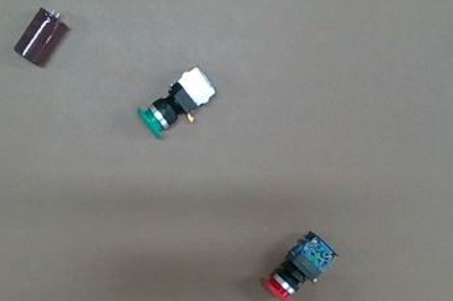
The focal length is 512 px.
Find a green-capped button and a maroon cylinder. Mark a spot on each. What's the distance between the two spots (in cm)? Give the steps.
Green-capped button: pixel (172, 104), depth ≈ 51.7 cm
Maroon cylinder: pixel (45, 37), depth ≈ 50.4 cm
Offset in the image plane ≈ 14.2 cm
Depth offset = 51.7 − 50.4 = 1.3 cm
Distance = √(offset in the image plane² + depth offset²) = √(14.2² + 1.3²) = 14.3 cm
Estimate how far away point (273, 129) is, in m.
0.55
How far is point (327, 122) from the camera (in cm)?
54.8
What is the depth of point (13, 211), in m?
0.55
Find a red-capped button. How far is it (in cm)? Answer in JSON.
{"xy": [300, 268], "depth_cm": 54.4}
